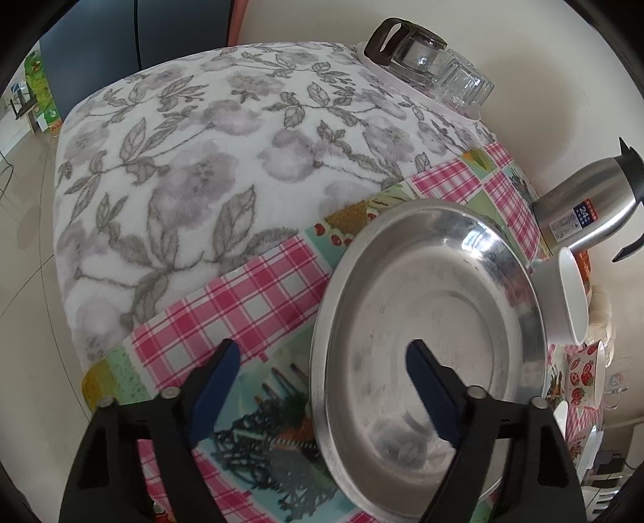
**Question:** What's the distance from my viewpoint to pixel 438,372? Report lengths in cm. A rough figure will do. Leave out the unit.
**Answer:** 8

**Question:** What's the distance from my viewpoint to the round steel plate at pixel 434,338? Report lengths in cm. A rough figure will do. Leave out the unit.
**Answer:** 16

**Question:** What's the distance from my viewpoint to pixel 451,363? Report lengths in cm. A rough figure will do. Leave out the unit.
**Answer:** 16

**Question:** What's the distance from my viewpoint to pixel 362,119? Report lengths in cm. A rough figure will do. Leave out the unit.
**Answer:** 22

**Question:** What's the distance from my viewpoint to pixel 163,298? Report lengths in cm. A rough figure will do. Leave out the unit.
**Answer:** 12

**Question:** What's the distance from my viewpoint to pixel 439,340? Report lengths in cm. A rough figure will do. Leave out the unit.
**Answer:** 16

